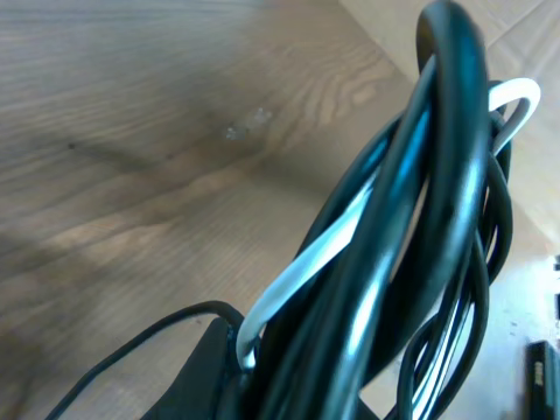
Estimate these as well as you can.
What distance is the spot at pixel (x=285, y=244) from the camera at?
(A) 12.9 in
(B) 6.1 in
A
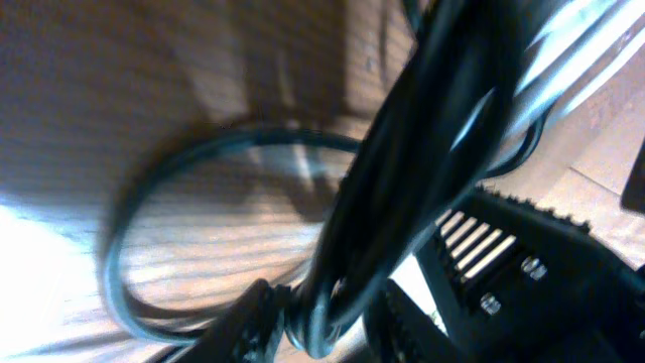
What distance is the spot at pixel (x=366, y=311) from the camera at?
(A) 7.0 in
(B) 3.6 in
B
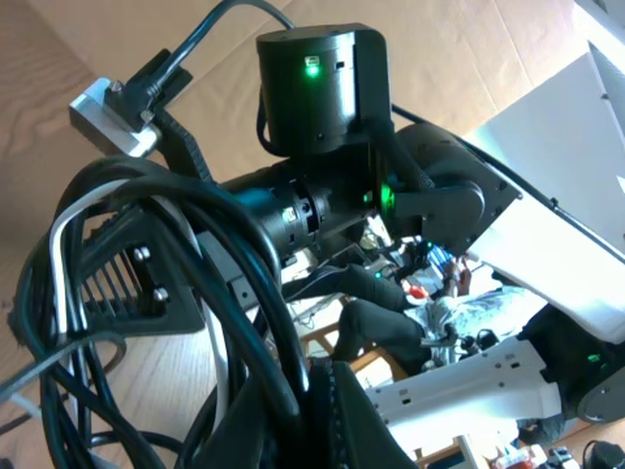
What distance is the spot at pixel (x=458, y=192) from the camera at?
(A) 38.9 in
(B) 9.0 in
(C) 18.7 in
B
